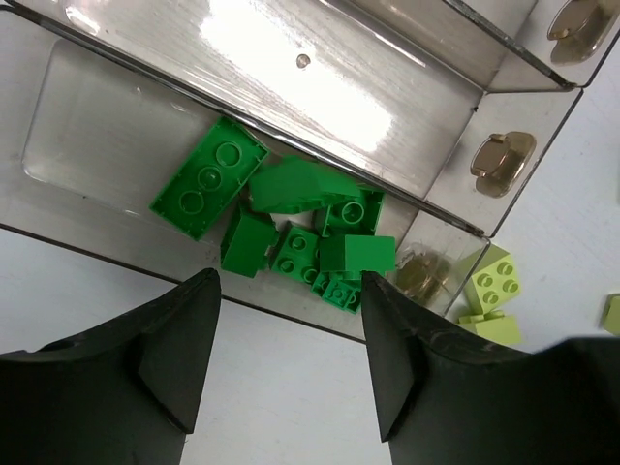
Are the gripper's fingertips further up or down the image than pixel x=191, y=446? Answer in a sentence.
In the image, the gripper's fingertips appear further up.
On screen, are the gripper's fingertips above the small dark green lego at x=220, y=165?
No.
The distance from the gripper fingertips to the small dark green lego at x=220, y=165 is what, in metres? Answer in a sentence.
That's about 0.087 m.
